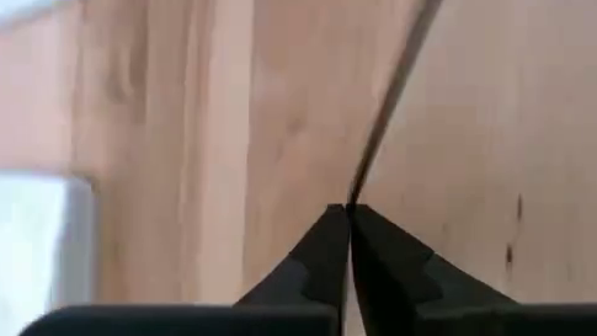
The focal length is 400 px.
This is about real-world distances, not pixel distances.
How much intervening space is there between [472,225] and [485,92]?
42 millimetres

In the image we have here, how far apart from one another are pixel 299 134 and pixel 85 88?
95 millimetres

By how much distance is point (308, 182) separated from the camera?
0.463 ft

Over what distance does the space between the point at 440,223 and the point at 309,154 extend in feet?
0.161

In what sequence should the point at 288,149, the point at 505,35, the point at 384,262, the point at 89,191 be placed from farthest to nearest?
the point at 89,191 → the point at 288,149 → the point at 505,35 → the point at 384,262

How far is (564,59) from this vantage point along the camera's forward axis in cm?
11.5

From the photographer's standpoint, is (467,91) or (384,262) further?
(467,91)

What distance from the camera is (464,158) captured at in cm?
12.5

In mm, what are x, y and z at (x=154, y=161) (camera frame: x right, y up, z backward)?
(-57, 3, -159)

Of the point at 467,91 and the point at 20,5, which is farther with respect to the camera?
the point at 20,5

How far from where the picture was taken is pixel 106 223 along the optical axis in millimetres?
168

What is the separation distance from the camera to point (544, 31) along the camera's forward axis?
0.379ft

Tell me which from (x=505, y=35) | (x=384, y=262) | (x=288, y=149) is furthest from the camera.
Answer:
(x=288, y=149)

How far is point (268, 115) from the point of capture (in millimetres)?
143

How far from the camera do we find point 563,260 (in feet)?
0.391

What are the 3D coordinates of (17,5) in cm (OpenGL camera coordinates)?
(-12.2, 7.1, -17.3)

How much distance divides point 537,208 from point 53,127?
188 mm

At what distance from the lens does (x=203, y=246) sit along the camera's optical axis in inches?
6.11

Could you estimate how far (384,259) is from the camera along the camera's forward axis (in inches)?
2.86

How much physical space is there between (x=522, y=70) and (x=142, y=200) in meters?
0.145

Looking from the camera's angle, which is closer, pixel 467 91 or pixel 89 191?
pixel 467 91

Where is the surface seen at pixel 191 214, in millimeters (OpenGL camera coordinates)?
(-41, -18, -156)

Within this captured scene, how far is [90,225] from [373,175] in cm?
11.8
